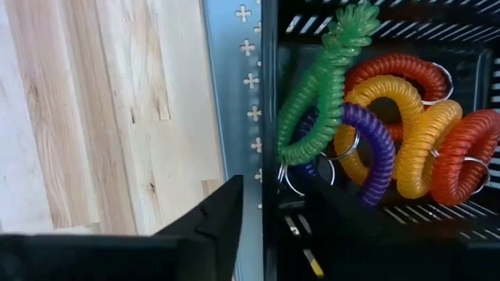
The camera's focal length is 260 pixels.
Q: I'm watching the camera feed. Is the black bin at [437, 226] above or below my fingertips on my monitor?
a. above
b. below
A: b
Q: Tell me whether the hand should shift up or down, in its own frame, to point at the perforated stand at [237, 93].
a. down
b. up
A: b
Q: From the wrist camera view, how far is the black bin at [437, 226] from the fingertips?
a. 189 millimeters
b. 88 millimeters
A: b
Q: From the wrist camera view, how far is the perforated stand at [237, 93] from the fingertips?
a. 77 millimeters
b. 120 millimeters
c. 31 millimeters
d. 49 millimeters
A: d
